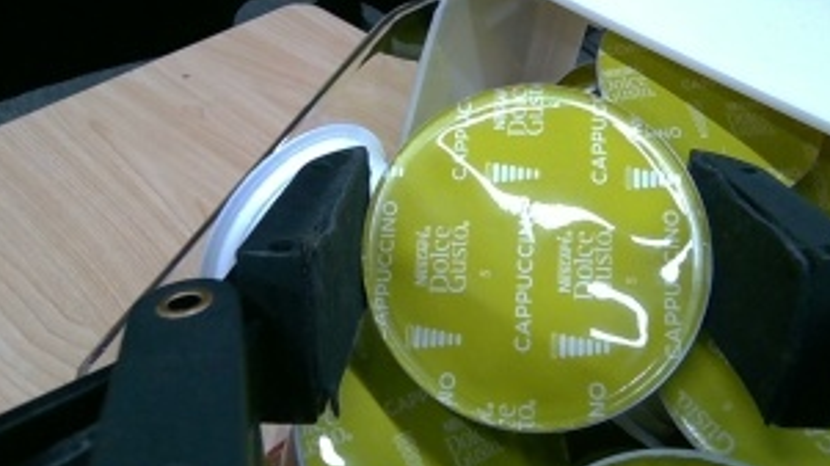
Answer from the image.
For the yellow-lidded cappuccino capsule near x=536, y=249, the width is 4.8 centimetres.
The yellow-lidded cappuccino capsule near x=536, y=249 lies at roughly 8.2 centimetres from the camera.
